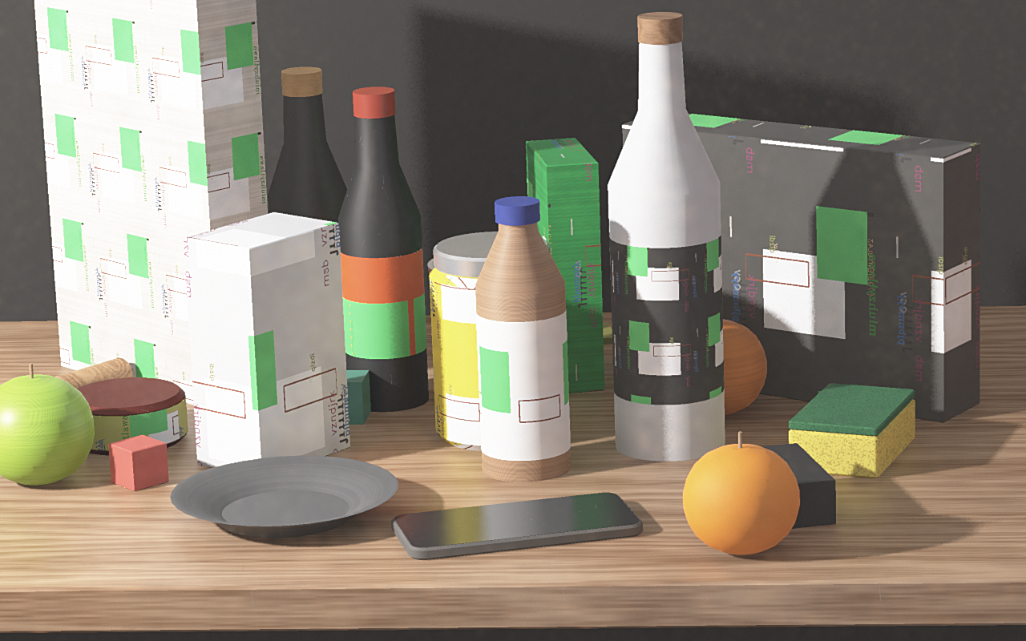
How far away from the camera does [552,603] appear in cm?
201.0

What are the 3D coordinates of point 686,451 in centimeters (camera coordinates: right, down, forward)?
(11.8, 8.9, 223.8)

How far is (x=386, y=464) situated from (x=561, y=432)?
13.0 cm

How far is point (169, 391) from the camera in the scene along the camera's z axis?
2322mm

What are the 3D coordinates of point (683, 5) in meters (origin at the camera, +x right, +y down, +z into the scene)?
(0.140, -0.260, 2.701)

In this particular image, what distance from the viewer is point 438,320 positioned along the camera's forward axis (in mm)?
2267

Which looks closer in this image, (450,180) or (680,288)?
(680,288)

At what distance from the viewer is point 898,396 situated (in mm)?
2243

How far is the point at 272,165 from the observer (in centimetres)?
276.1

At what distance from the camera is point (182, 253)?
7.815 feet

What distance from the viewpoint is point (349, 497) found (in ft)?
7.109

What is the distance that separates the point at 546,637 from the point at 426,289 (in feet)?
1.075

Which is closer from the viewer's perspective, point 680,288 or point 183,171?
point 680,288

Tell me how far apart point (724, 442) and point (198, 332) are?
0.370m

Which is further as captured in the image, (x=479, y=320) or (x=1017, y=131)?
(x=1017, y=131)

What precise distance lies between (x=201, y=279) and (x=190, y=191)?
152 millimetres

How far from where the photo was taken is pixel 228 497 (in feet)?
7.132

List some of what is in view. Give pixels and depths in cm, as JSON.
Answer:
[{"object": "phone", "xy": [515, 526], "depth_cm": 209.0}, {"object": "bottle", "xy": [383, 263], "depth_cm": 234.8}]
